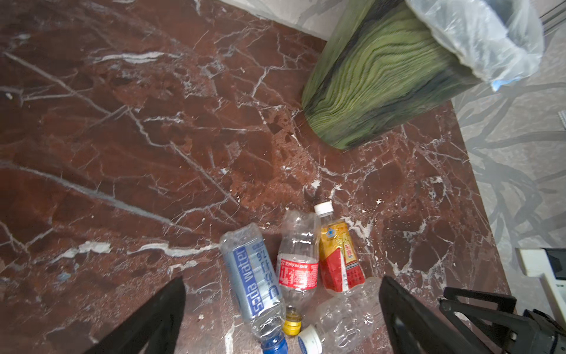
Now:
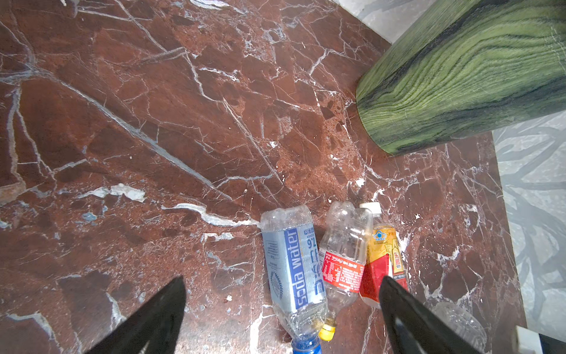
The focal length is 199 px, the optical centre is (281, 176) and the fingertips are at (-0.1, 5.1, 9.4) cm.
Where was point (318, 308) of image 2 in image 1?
[275, 309]
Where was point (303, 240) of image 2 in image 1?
[253, 255]
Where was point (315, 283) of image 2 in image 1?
[269, 289]
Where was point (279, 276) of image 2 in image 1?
[236, 290]
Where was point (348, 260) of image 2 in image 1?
[299, 262]
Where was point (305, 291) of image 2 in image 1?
[260, 298]
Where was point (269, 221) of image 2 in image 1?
[226, 243]
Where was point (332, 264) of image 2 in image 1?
[286, 269]
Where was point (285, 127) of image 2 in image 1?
[234, 152]
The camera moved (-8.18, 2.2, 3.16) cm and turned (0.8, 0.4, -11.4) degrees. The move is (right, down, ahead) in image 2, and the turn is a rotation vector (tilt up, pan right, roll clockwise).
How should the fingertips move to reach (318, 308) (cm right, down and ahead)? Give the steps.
Match in image 1: (275, 309)
Lens distortion: small
Corrected for the turn = (275, 309) rotated by (-0.8, -0.4, 11.4) degrees = (247, 309)
Disparity in x = 247 - 318 = -71 px
Pixels from centre = 247 - 281 = -34 px
Depth = (focal length * move right - pixels from centre * move ahead) / disparity = (199 * (-8.18) - (-34) * 3.16) / (-71) = (-1627.82 - (-107.44)) / (-71) = -1520.38 / (-71) = 21.4 cm
Right of the camera ~ 3.9 cm
Down from the camera ~ 13.3 cm
From the fingertips = (right, down, depth) - fingertips = (3.9, 13.3, 21.4) - (-0.1, 5.1, 9.4) = (4.0, 8.2, 12.0) cm
If I closed now, would that point be between the fingertips? no
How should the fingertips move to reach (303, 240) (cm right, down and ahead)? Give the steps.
Match in image 1: (253, 255)
Lens distortion: small
Corrected for the turn = (253, 255) rotated by (-0.8, -0.4, 11.4) degrees = (236, 251)
Disparity in x = 236 - 303 = -67 px
Pixels from centre = 236 - 281 = -45 px
Depth = (focal length * move right - pixels from centre * move ahead) / disparity = (199 * (-8.18) - (-45) * 3.16) / (-67) = (-1627.82 - (-142.2)) / (-67) = -1485.62 / (-67) = 22.2 cm
Right of the camera ~ 2.4 cm
Down from the camera ~ 6.7 cm
From the fingertips = (right, down, depth) - fingertips = (2.4, 6.7, 22.2) - (-0.1, 5.1, 9.4) = (2.5, 1.6, 12.8) cm
If I closed now, would that point be between the fingertips? no
